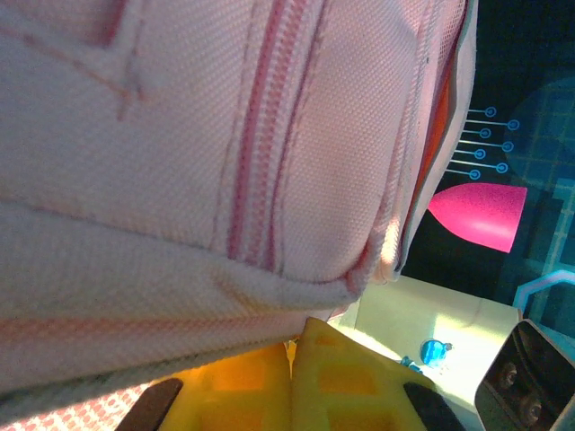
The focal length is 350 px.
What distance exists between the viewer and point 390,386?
0.061 metres

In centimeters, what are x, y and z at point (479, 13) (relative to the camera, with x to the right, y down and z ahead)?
(33.6, -35.2, 60.5)

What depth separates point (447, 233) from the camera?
26.01 inches

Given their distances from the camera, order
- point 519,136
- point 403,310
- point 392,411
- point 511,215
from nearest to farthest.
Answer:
1. point 392,411
2. point 511,215
3. point 403,310
4. point 519,136

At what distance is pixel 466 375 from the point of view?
0.445 metres

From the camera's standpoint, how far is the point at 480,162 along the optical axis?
62.3 cm

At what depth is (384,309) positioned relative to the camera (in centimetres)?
51.3

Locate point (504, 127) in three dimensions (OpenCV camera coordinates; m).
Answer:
(0.375, -0.152, 0.599)

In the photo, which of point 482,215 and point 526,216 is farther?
point 526,216

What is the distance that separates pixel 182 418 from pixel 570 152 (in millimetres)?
699

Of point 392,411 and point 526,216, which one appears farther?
point 526,216

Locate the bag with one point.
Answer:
(180, 135)

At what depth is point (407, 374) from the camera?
6.5 cm

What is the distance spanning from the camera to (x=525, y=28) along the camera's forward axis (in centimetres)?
57.3

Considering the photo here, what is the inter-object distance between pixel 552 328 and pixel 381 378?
2.277 ft

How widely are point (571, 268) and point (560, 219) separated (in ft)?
0.270

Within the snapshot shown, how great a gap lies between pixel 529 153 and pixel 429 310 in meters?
0.331

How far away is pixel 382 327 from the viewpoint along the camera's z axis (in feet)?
1.674
